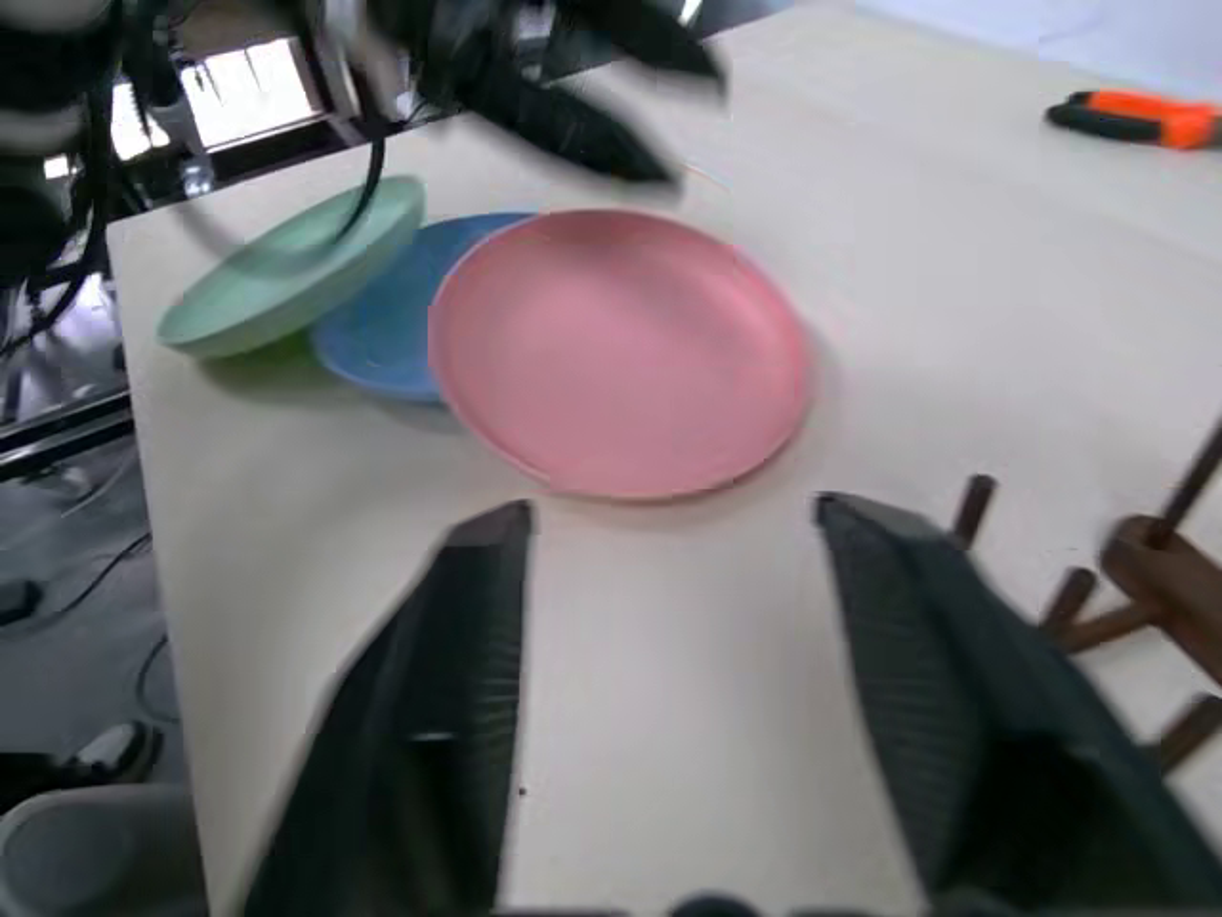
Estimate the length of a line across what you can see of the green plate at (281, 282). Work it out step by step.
True size ≈ 15.9 cm
Endpoints: (174, 348), (423, 196)
Apparent size = sqrt((423 - 174)^2 + (348 - 196)^2) = 292 px
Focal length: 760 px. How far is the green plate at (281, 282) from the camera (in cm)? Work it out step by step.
Distance from the camera = focal length * true size / apparent size = 760 * 15.9 / 292 = 41.4 cm
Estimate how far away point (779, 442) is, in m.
0.340
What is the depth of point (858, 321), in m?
0.402
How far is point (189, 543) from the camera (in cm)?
34.7
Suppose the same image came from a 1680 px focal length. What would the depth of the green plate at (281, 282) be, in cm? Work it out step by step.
Distance from the camera = focal length * true size / apparent size = 1680 * 15.9 / 292 = 91.5 cm
